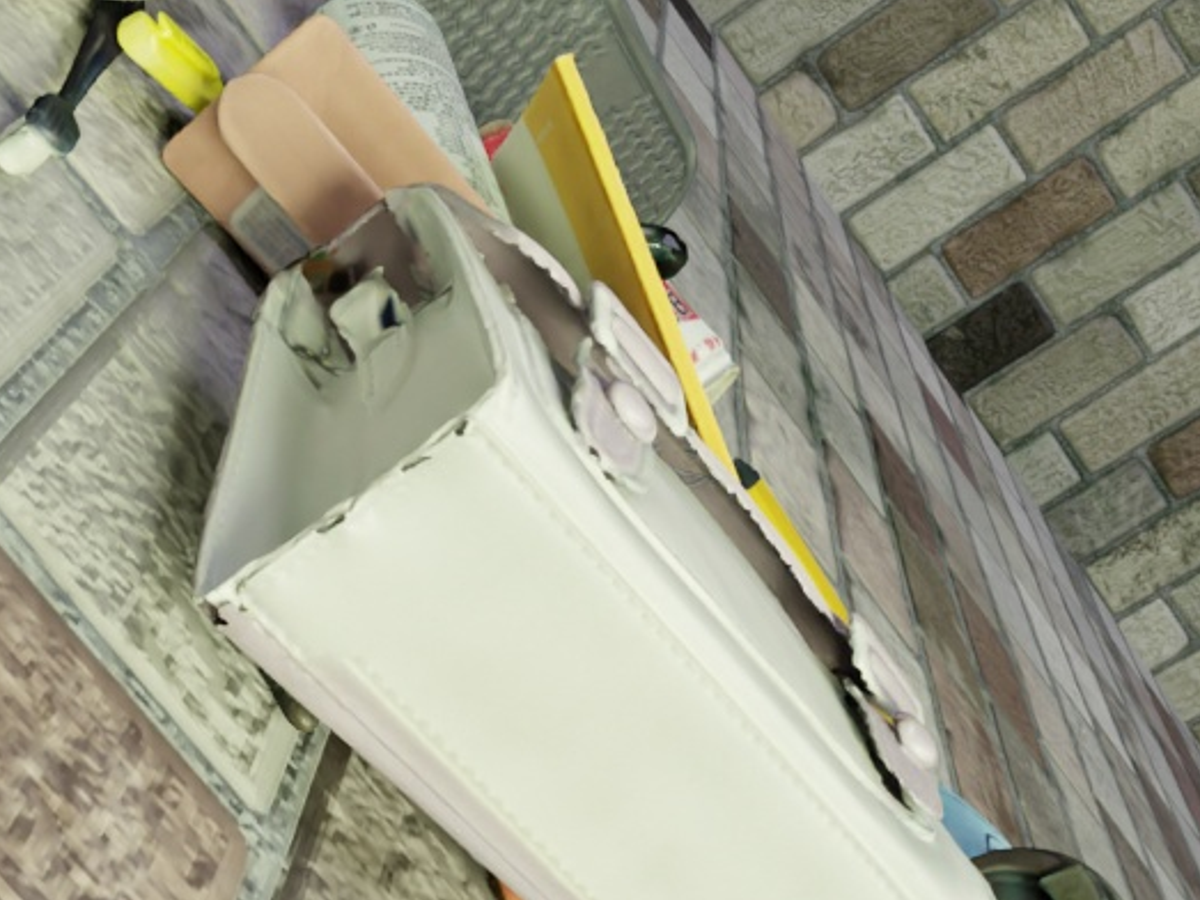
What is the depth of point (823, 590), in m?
1.040
